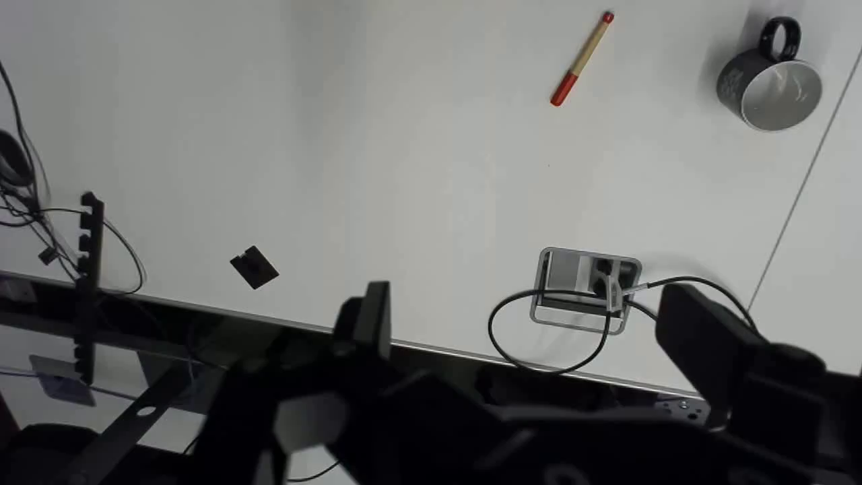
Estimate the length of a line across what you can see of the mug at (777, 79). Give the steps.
True size ≈ 10.8 cm
Opposite edges: (747, 51), (811, 112)
Size in the image = sqrt((811 - 747)^2 + (112 - 51)^2) = 88 px
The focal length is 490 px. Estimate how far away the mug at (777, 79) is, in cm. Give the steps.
Distance = focal length * true size / size in the image = 490 * 10.8 / 88 = 60.1 cm
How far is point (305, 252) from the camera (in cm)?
95.1
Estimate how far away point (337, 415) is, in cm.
11.5
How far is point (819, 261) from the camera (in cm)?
75.2
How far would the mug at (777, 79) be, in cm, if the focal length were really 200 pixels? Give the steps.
Distance = focal length * true size / size in the image = 200 * 10.8 / 88 = 24.5 cm
